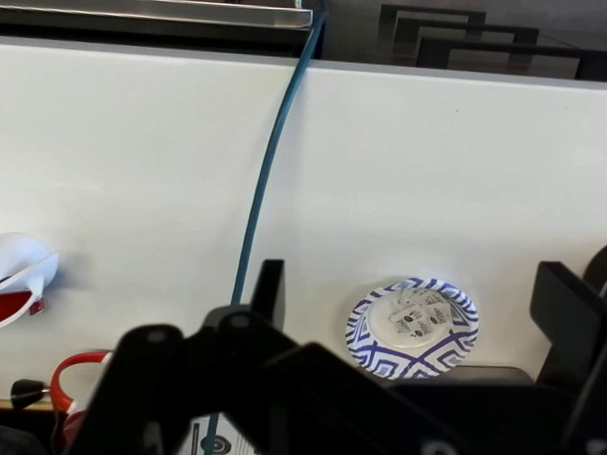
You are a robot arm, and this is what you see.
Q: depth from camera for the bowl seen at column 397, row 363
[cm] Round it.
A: Estimated at 56 centimetres.
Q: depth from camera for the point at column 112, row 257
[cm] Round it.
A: Estimated at 54 centimetres.
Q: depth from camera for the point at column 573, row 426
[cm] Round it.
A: Estimated at 7 centimetres.
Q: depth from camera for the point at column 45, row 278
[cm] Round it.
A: Estimated at 49 centimetres.
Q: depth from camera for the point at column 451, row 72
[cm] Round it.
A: Estimated at 43 centimetres.
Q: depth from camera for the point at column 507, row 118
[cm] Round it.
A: Estimated at 43 centimetres.
